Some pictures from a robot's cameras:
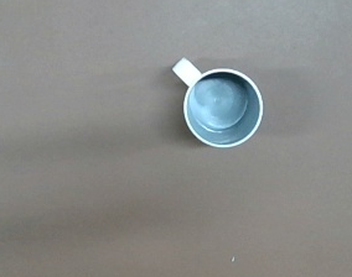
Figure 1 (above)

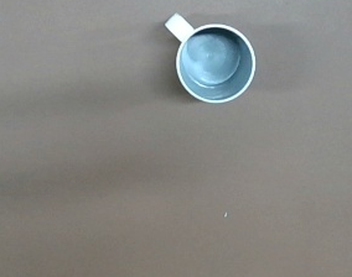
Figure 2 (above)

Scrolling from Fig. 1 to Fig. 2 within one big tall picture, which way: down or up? down
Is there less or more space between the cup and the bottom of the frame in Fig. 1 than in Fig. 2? less
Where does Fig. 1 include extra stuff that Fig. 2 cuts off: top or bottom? top
